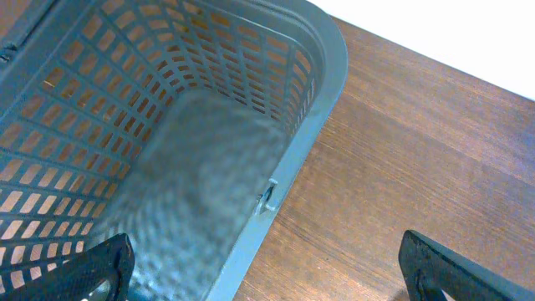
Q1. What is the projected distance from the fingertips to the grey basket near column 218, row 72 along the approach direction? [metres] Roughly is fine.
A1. That'd be 0.36 meters.

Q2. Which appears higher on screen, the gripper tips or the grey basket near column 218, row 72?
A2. The grey basket near column 218, row 72 is higher in the image.

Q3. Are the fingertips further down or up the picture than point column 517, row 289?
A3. The fingertips are further up in the picture.

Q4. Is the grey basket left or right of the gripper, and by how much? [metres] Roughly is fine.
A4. Approximately 0.08 meters to the left.

